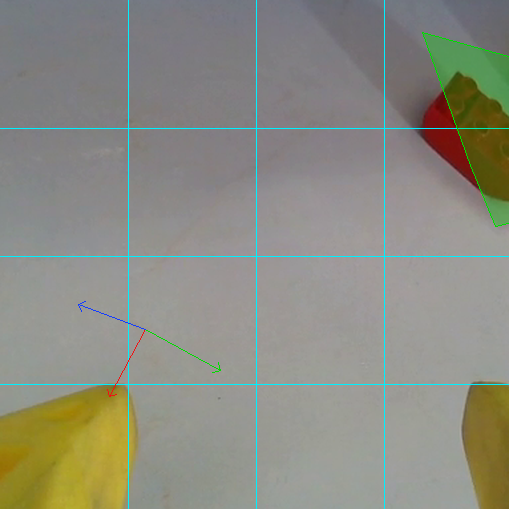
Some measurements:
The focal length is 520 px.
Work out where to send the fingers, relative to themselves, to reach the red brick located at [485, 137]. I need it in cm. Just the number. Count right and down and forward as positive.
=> 8.6, -0.2, 16.0
